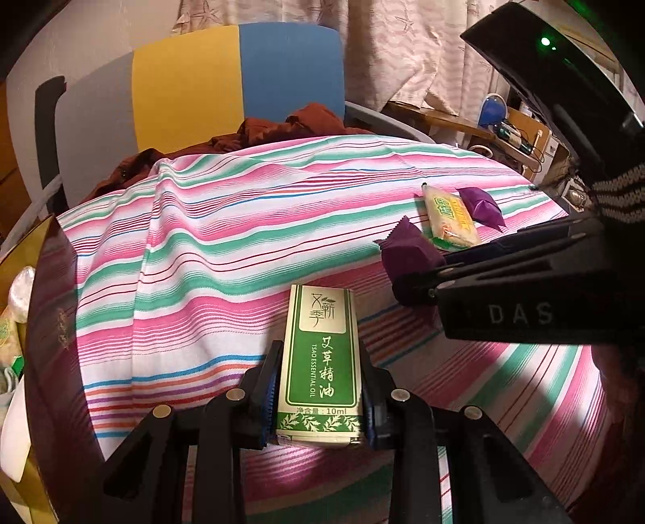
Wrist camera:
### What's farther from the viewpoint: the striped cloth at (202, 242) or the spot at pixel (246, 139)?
The spot at pixel (246, 139).

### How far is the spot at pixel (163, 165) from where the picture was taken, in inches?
Approx. 10.1 in.

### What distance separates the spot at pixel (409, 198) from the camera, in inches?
Approx. 10.0 in.

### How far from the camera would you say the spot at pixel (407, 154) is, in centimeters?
Approx. 34.1 cm.

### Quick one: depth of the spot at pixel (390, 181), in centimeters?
Approx. 27.5 cm.

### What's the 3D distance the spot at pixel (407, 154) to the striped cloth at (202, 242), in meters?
Approx. 0.334 m.

